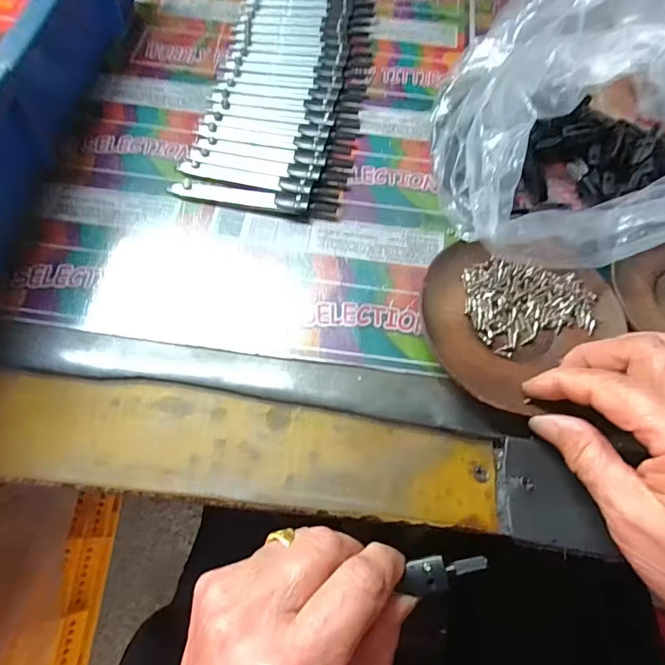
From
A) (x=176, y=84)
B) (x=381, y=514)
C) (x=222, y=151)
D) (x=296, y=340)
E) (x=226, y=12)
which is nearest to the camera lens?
(x=381, y=514)

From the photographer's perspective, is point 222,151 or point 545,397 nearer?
point 545,397

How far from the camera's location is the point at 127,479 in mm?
219

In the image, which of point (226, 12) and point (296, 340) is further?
point (226, 12)

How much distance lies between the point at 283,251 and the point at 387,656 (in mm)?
218

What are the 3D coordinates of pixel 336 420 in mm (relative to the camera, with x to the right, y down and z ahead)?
(2, 48, 234)

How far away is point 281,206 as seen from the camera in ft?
0.943

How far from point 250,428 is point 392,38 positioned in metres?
0.348

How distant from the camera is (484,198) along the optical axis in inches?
9.79

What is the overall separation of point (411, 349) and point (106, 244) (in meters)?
0.203

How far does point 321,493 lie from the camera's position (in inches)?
8.63

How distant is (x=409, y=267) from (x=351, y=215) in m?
0.055

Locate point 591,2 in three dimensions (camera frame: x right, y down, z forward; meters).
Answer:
(0.167, -0.213, 0.280)

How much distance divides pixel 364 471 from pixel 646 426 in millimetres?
125

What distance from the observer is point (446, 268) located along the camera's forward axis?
261 millimetres

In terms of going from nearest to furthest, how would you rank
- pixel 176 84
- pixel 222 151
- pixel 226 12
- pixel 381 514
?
1. pixel 381 514
2. pixel 222 151
3. pixel 176 84
4. pixel 226 12

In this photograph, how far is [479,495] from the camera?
0.223 m

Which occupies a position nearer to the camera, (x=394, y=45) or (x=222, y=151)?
(x=222, y=151)

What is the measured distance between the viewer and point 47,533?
0.491 m

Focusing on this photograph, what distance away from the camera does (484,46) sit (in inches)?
11.67

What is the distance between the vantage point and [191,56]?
358mm

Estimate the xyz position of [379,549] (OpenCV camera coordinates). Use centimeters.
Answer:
(2.0, 9.0, 18.0)

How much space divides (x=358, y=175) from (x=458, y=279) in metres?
0.109
